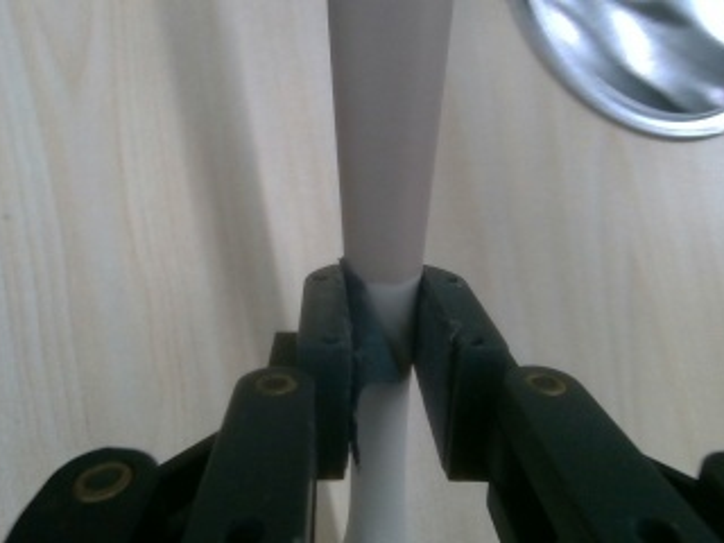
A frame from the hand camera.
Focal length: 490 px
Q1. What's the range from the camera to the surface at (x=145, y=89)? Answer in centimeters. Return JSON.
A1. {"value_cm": 15}

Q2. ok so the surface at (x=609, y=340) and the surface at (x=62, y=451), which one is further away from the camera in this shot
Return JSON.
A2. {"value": "surface at (x=609, y=340)"}

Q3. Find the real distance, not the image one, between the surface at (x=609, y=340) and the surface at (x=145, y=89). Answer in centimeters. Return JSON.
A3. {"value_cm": 19}

